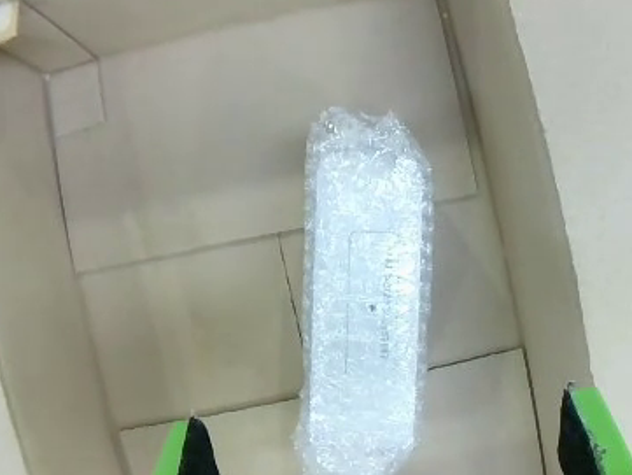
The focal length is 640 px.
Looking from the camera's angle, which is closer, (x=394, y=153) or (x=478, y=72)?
(x=394, y=153)

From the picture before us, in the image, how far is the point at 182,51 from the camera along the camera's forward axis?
0.356 meters

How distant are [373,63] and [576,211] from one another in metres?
0.156

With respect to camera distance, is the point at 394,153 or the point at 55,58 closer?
the point at 394,153

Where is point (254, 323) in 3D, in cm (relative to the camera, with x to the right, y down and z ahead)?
(-3.5, 4.8, 35.5)

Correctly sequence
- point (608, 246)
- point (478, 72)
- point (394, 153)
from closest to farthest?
point (608, 246)
point (394, 153)
point (478, 72)

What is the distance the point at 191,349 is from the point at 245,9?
194 mm

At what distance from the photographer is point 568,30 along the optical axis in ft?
0.788

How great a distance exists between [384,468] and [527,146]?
157 mm

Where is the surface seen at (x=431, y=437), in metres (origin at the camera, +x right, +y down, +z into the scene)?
(0.066, 0.115, 0.349)

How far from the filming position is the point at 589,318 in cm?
24.3

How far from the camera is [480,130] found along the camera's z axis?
0.336 m

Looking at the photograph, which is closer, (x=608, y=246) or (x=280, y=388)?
(x=608, y=246)

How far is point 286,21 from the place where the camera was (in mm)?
351

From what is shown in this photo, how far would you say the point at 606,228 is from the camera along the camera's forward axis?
0.790 feet

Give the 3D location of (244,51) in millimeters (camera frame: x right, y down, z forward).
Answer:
(-42, -107, 353)

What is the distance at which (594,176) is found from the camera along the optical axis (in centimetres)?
24.1

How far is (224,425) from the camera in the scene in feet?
1.167

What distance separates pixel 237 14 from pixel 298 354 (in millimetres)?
195

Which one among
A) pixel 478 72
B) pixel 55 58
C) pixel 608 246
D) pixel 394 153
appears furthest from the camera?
pixel 55 58

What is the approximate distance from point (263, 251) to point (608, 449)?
10.34 inches

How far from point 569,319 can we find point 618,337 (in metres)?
0.025

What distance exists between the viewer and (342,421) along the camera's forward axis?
27.1 cm
